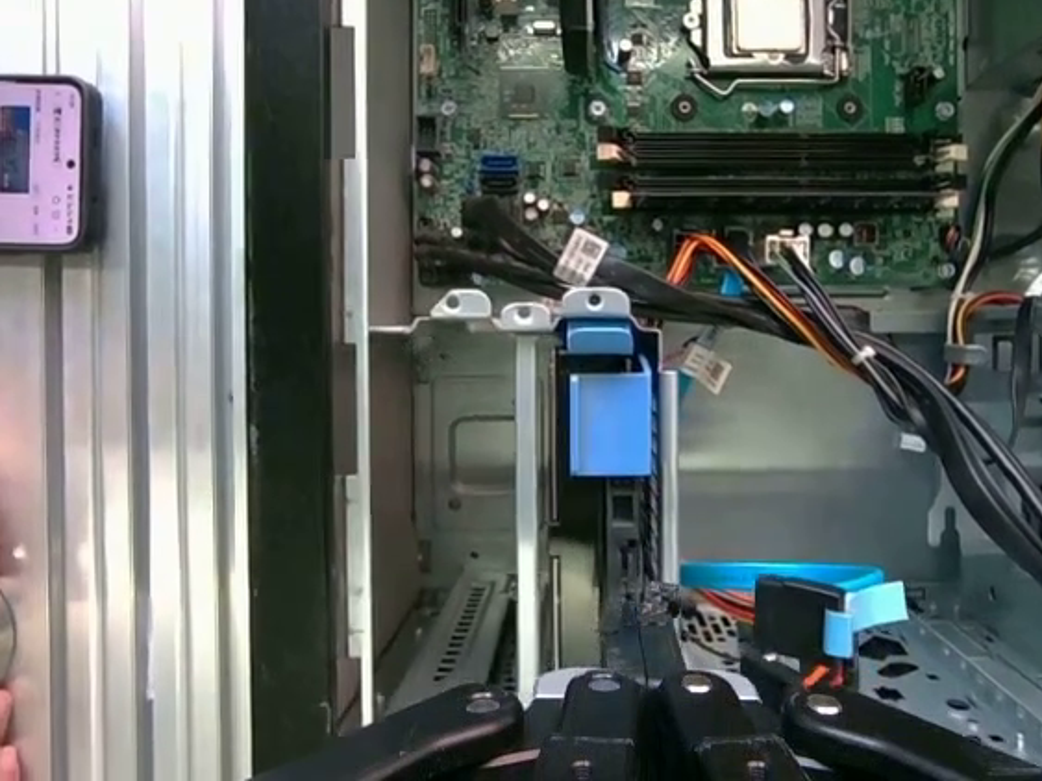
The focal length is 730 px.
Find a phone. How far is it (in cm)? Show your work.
Location: (41, 161)
Edge pixels: (49, 76), (49, 250)
Size in the image = 250 - 76 = 174 px
Actual size: about 7.8 cm
Depth = focal length * actual size / size in the image = 730 * 7.8 / 174 = 32.7 cm
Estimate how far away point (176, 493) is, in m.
0.34
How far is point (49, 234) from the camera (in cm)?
32.8
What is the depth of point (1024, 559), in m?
0.22
